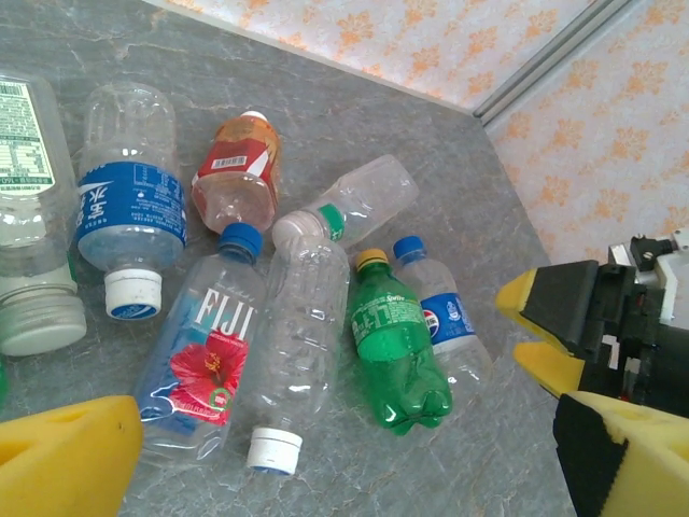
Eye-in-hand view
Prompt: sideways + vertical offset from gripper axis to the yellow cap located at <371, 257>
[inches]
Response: It's 1.0 inches right and 3.8 inches down.

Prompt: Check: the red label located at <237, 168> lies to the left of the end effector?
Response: Yes.

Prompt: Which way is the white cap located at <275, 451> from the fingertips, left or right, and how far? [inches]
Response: My estimate is 1.6 inches left.

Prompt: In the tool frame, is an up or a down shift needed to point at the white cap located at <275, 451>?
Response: The gripper should go down.

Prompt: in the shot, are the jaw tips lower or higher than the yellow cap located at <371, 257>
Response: In the shot, the jaw tips appear lower than the yellow cap located at <371, 257>.

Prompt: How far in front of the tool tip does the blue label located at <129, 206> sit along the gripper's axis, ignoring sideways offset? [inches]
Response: That'd be 6.4 inches.

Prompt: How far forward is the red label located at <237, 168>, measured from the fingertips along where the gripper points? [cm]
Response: Something like 22.4 centimeters.

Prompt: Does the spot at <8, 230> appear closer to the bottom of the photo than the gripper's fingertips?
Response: No.

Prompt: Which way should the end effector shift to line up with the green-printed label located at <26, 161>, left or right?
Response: The green-printed label located at <26, 161>? left.

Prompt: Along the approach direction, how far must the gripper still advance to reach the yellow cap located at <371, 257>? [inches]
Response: Roughly 11.2 inches.

